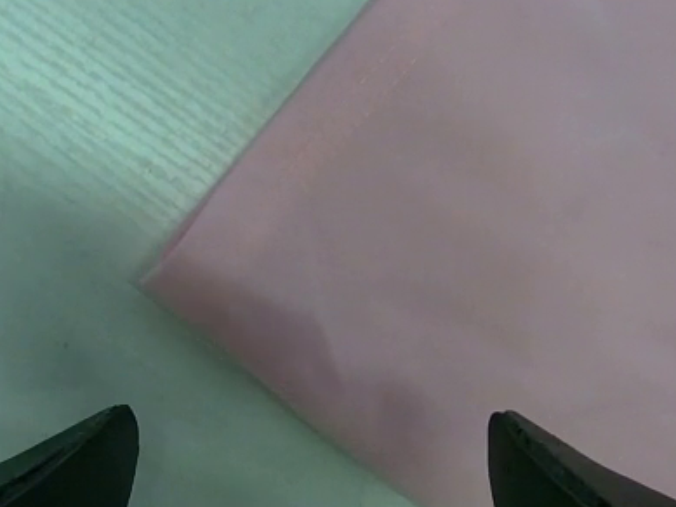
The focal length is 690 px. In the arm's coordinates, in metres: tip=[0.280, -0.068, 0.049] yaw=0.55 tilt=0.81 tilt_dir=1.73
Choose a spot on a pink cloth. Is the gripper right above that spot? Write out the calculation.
Pink cloth: at (577, 188)
Where the gripper would land: (276, 392)
Gap right in the image ≈ 0.088 m
Gap up in the image ≈ 0.054 m
Image right, in the arm's axes = (cos(yaw), sin(yaw)) = (cos(0.55), sin(0.55)) = (0.853, 0.523)
Image up, in the arm's axes = (-sin(yaw), cos(yaw)) = (-0.523, 0.853)
Move = gap right · image right + gap up · image up = 0.088 · (0.853, 0.523) + 0.054 · (-0.523, 0.853) = (0.047, 0.092) m
Target = tip + move = (0.280, -0.068) + (0.047, 0.092) = (0.327, 0.024) m
Length of the move = √(0.047² + 0.092²) = 0.103 m
Lined up (within 0.02 m)? 0.103 ≥ 0.02, so no
